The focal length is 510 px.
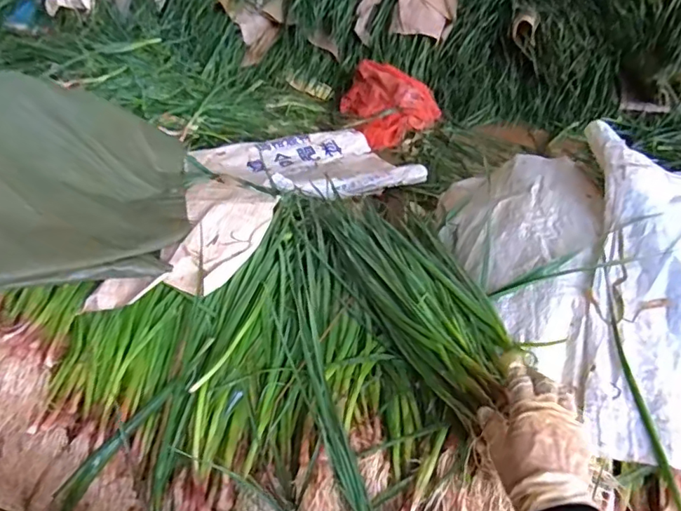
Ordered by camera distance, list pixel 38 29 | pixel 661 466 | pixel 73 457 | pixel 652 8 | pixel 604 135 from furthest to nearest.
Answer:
pixel 38 29 > pixel 652 8 > pixel 604 135 > pixel 73 457 > pixel 661 466

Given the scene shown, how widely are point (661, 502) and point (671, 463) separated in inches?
1.75

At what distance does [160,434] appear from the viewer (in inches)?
26.10

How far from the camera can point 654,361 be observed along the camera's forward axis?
1.928ft

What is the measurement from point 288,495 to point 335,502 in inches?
2.28

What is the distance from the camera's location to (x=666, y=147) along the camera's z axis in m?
1.69

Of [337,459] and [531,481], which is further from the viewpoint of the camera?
[337,459]

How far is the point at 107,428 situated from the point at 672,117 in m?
2.00

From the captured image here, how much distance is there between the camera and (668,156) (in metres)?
1.66

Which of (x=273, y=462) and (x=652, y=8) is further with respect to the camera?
(x=652, y=8)

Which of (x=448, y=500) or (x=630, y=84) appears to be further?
(x=630, y=84)

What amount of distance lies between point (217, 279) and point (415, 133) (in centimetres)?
117.9

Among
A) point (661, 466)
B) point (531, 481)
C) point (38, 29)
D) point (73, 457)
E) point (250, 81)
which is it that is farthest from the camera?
point (38, 29)

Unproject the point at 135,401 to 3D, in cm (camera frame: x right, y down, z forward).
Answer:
(-26.2, 19.0, 67.1)

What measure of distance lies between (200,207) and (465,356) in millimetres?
508

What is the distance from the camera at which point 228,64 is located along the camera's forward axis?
6.650ft

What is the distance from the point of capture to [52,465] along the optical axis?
62.2 cm

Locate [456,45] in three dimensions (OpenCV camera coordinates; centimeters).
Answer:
(41.8, -74.5, 187.0)

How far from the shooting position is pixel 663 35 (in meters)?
1.68

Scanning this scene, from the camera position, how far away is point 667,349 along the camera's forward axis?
595mm

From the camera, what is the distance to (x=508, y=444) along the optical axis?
435mm

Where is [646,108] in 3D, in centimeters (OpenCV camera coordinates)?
(113.3, -54.1, 186.4)

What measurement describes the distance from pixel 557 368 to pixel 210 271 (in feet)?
1.63
